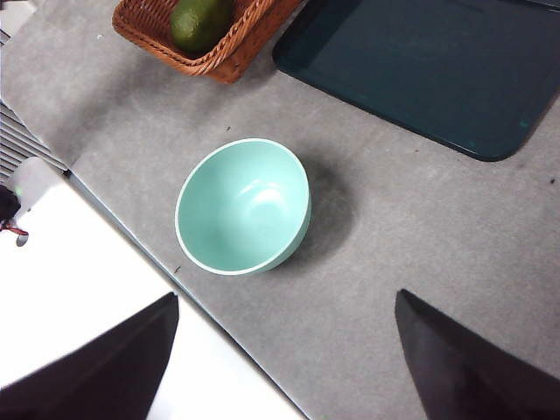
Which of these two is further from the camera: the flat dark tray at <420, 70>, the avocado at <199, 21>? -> the avocado
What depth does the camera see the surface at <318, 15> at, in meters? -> 0.437 m
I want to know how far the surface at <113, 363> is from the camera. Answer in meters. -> 0.085 m
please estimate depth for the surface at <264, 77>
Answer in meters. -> 0.437 m
